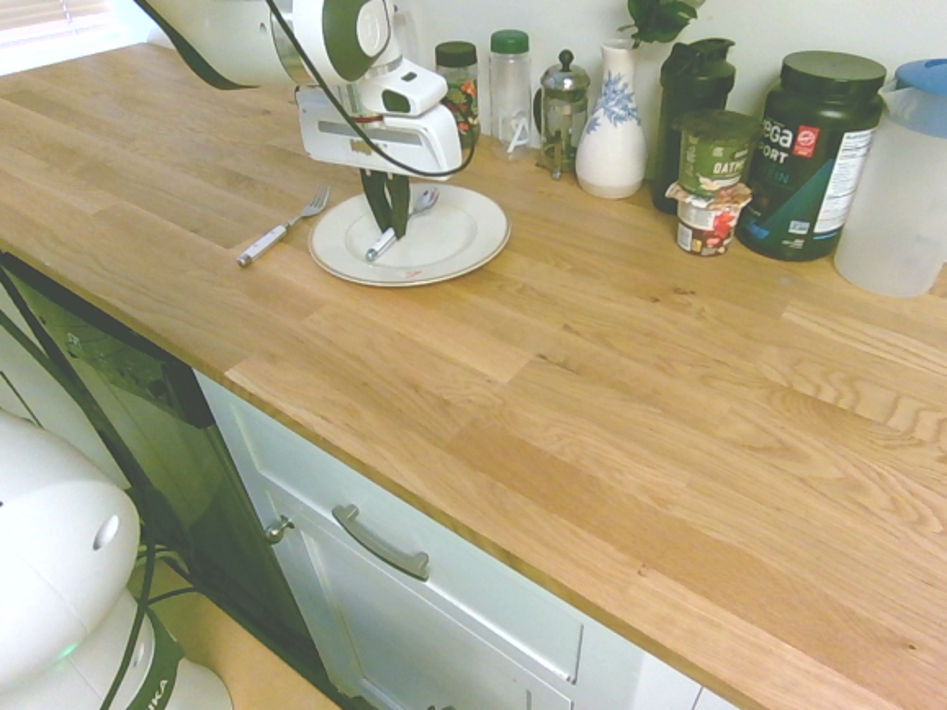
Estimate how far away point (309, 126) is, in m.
0.753
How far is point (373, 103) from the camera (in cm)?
67.2
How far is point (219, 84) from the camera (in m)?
0.601
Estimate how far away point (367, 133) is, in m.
0.727
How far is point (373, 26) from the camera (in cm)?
58.5
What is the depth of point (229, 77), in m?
0.588
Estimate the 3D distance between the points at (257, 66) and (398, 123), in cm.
15.5
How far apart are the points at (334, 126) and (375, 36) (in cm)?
17.6
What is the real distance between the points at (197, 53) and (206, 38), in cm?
1.9
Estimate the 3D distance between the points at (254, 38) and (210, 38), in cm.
3.9
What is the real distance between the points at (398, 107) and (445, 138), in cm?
5.9
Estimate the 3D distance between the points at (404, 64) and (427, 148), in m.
0.092
